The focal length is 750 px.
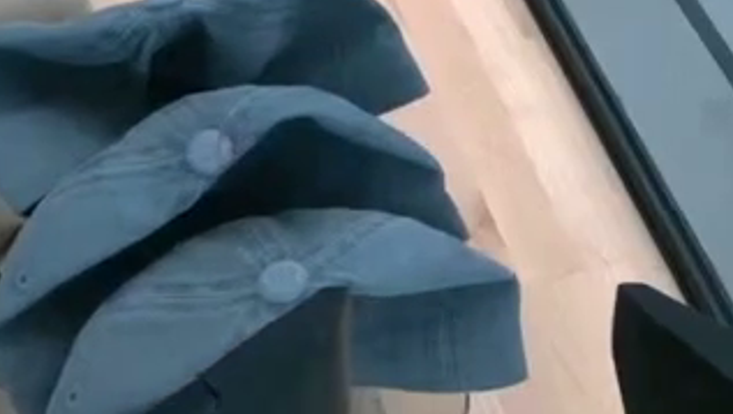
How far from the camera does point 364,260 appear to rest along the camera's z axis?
27.3cm

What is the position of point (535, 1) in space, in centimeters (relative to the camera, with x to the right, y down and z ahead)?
(14.2, -17.2, 61.2)

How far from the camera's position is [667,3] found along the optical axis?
1.956 m

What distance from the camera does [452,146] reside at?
0.537 metres

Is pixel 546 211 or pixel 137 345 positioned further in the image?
pixel 546 211

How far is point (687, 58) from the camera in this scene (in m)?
1.865

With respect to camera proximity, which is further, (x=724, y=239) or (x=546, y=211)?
(x=724, y=239)

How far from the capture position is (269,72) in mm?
347

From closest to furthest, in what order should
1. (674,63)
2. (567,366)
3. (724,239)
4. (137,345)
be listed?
(137,345), (567,366), (724,239), (674,63)

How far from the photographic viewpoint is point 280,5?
336mm

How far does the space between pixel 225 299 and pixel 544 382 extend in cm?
26.8

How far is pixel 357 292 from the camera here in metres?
0.269

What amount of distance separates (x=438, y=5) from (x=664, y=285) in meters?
0.281

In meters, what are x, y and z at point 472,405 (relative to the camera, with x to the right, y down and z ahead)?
(0.064, 0.119, 0.446)

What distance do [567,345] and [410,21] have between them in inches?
10.99

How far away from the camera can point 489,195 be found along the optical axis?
1.711 feet

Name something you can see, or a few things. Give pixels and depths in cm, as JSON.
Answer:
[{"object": "blue-grey hats", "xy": [220, 207], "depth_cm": 29.2}]

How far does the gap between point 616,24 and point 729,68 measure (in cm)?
32.1
